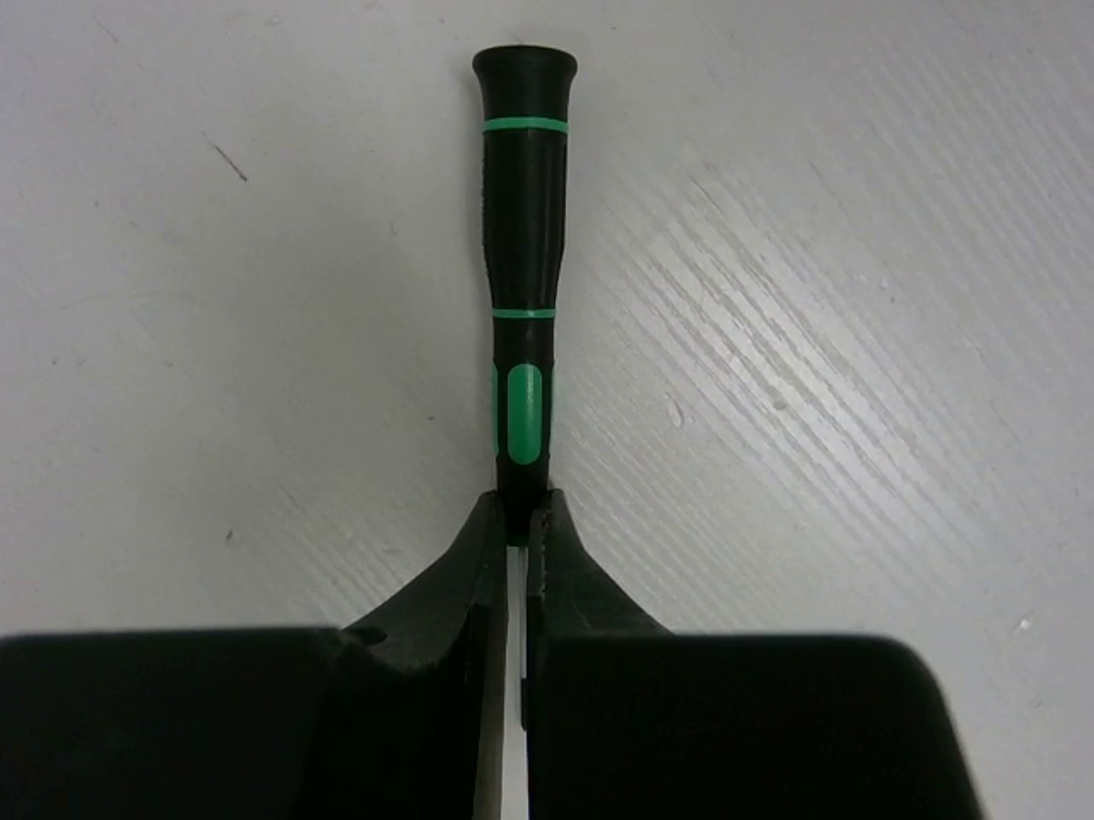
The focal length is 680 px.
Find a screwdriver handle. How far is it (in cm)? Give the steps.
Position in the image: (522, 77)
Edge pixels: (523, 47), (548, 478)
Apparent span = √((548 - 523)² + (478 - 47)²) = 432 px
True span ≈ 8.2 cm
Depth = focal length × true span / apparent span = 680 × 8.2 / 432 = 12.9 cm
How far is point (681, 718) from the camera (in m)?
0.03
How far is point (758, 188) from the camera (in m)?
0.14
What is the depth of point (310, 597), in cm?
15.3
